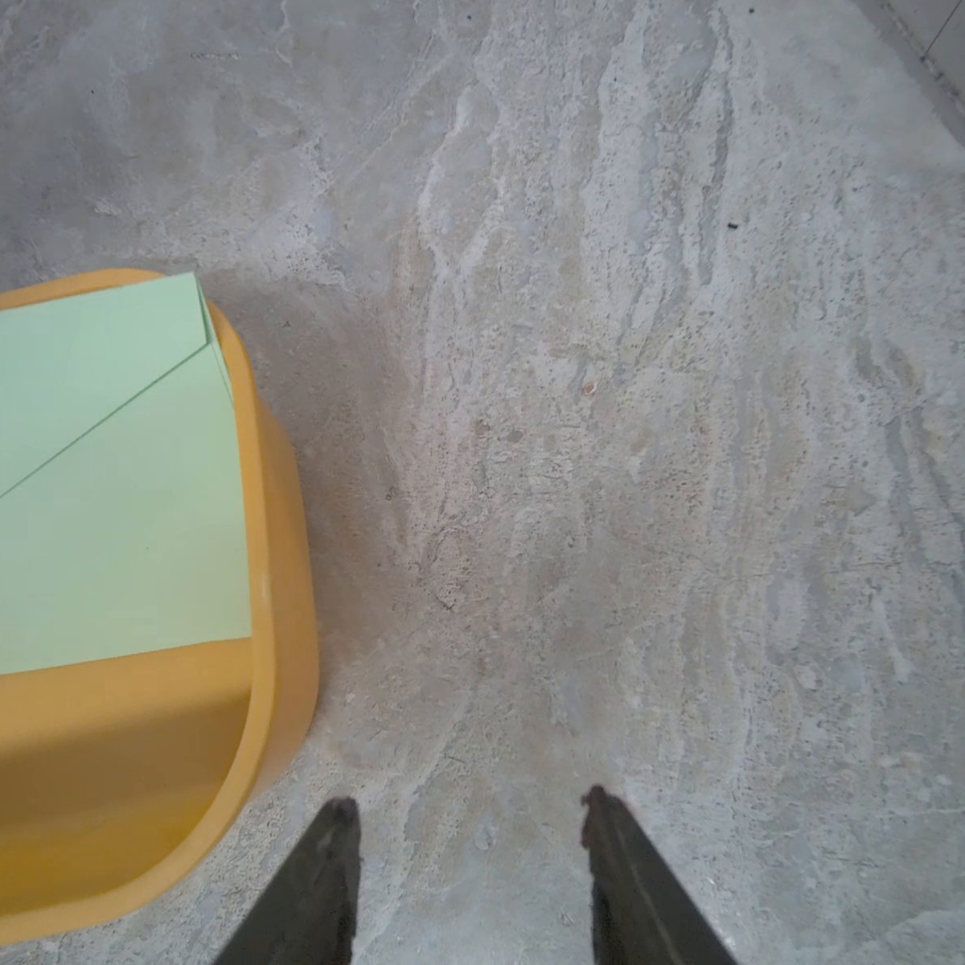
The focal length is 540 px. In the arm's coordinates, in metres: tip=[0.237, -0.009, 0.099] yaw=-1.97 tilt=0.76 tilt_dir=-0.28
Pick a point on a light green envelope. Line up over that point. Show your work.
Light green envelope: pixel (65, 404)
Going straight down, the gripper lands at: (502, 756)
Offset right in the image ≈ -0.123 m
Offset up in the image ≈ 0.094 m
Image right, in the arm's axes = (cos(yaw), sin(yaw)) = (cos(-1.97), sin(-1.97)) = (-0.389, -0.921)
Image up, in the arm's axes = (-sin(yaw), cos(yaw)) = (0.921, -0.389)
Move = offset right × image right + offset up × image up = -0.123 × (-0.389, -0.921) + 0.094 × (0.921, -0.389) = (0.134, 0.077) m
Target = tip + move = (0.237, -0.009) + (0.134, 0.077) = (0.371, 0.068) m
Distance to move = √(0.134² + 0.077²) = 0.155 m
Already lined up (within 0.02 m)? 0.155 ≥ 0.02, so no
